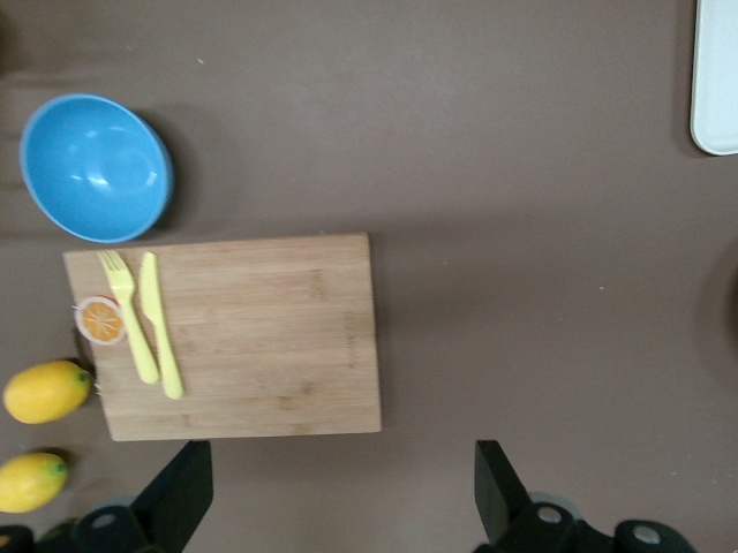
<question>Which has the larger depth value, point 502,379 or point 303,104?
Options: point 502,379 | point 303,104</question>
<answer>point 502,379</answer>
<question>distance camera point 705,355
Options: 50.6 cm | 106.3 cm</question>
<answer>50.6 cm</answer>
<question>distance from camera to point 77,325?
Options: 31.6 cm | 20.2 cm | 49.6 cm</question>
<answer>49.6 cm</answer>
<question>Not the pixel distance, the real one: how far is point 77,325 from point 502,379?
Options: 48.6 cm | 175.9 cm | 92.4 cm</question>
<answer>48.6 cm</answer>
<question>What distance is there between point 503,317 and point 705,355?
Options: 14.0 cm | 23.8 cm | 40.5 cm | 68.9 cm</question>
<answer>23.8 cm</answer>
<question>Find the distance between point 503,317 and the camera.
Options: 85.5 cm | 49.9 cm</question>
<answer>49.9 cm</answer>
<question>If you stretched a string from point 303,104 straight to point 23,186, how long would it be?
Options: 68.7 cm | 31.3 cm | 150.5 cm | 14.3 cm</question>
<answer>31.3 cm</answer>
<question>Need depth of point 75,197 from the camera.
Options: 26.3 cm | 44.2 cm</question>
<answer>44.2 cm</answer>
